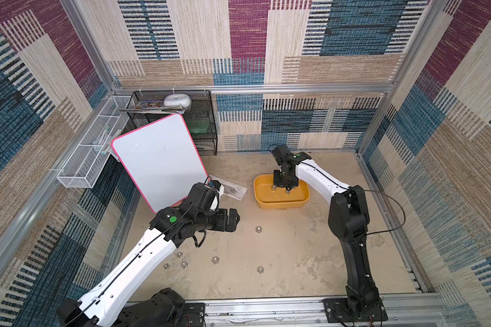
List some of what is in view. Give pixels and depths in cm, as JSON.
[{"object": "white round device", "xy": [171, 100], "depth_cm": 91.5}, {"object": "black mesh shelf rack", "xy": [145, 110], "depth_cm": 80.7}, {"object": "white wire basket", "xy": [80, 169], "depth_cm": 71.4}]
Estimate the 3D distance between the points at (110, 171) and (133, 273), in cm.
66.2
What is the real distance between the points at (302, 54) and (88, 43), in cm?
77.9
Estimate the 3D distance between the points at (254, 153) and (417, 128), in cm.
72.1
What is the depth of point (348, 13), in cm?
76.0
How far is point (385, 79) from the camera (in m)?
0.956
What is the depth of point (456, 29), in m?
0.692
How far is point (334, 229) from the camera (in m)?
0.611
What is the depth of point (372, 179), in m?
1.163
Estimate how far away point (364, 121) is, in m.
1.127
